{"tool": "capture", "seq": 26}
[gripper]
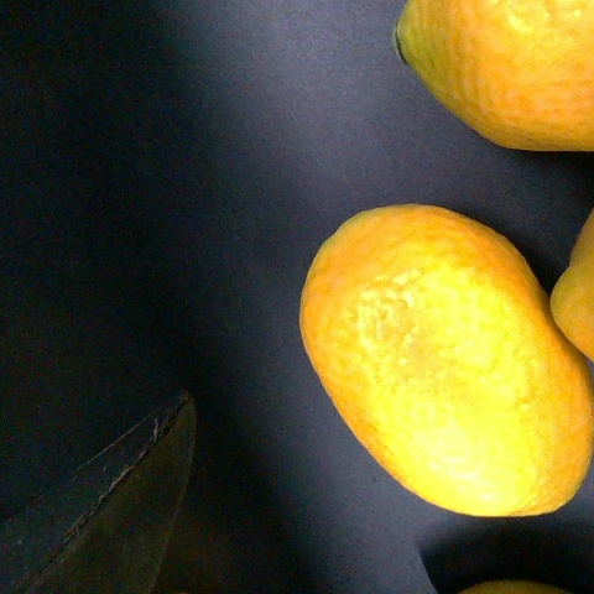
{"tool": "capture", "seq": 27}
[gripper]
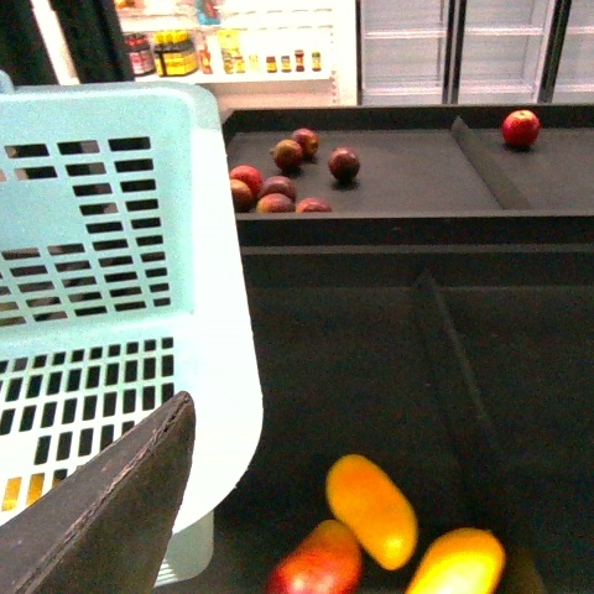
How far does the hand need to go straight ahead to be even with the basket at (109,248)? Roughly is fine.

Approx. 27 centimeters.

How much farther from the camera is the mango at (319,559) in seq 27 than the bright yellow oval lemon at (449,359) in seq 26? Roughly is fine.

32 centimeters.

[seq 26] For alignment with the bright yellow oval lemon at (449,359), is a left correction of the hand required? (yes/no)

No.

